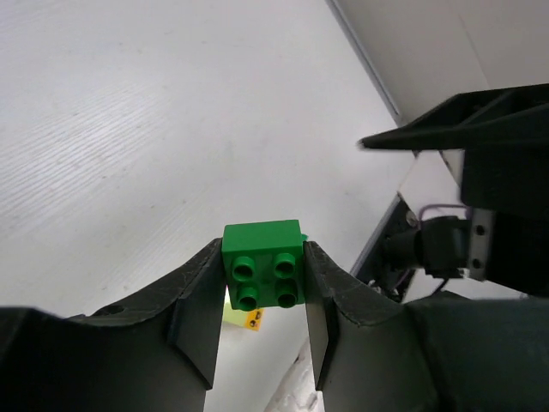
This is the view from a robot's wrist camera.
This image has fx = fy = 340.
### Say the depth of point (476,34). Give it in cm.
about 55 centimeters

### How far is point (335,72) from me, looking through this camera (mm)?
about 560 millimeters

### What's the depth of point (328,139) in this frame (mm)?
about 523 millimeters

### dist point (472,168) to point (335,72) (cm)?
about 43 centimeters

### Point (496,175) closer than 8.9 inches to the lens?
yes

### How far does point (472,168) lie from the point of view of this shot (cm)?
about 18 centimeters

